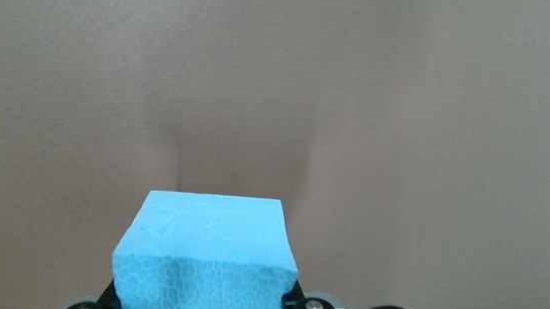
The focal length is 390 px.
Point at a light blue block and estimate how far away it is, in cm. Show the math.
Position in the image: (205, 266)
Opposite edges: (114, 280), (295, 280)
Apparent size = 295 − 114 = 181 px
Real size ≈ 5.6 cm
Distance = focal length × real size / apparent size = 390 × 5.6 / 181 = 12.1 cm
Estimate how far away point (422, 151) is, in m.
0.218
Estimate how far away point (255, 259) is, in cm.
12.2
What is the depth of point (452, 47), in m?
0.210
